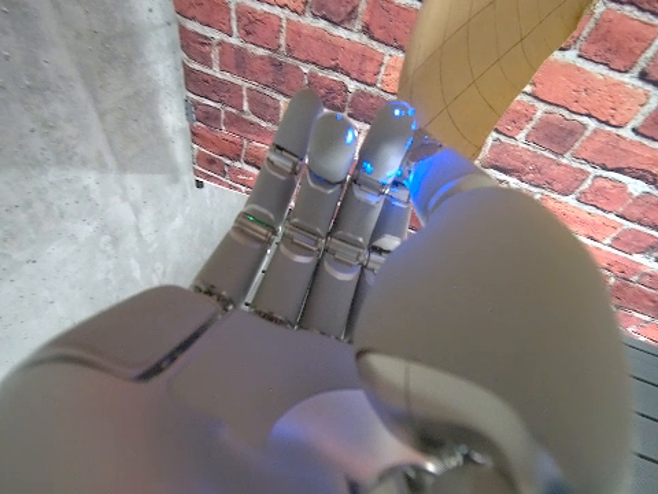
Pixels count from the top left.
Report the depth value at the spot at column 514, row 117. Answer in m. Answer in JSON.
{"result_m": 0.539}
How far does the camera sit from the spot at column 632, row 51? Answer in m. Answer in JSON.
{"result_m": 0.435}
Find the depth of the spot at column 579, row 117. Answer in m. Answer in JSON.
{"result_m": 0.507}
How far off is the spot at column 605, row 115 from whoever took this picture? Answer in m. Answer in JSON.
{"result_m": 0.494}
